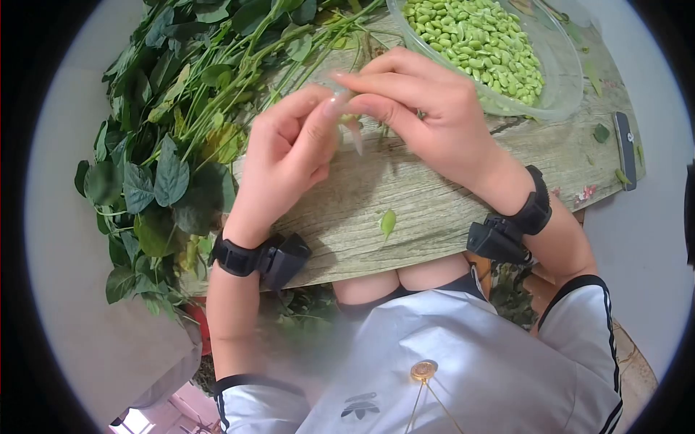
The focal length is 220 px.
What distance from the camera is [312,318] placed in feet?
2.948

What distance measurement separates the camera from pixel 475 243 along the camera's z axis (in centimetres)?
20.7

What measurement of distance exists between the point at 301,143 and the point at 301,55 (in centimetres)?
15.2

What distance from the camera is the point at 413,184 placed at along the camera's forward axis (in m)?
0.225

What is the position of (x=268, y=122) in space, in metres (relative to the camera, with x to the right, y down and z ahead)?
(-0.064, -0.064, 0.132)

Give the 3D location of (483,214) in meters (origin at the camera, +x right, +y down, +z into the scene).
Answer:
(0.132, -0.001, 0.220)

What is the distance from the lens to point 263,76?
220mm

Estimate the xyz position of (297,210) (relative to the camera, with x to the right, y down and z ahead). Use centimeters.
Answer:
(-7.5, -0.6, 24.4)

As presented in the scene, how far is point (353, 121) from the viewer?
0.517 ft

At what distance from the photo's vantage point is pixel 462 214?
0.734 feet

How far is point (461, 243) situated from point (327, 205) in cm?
15.3

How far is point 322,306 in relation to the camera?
2.995ft

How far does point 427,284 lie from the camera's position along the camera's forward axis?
419mm

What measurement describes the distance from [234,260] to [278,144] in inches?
4.56

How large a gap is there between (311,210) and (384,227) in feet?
0.267

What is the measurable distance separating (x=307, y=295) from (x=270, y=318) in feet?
0.675

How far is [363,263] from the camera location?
241mm
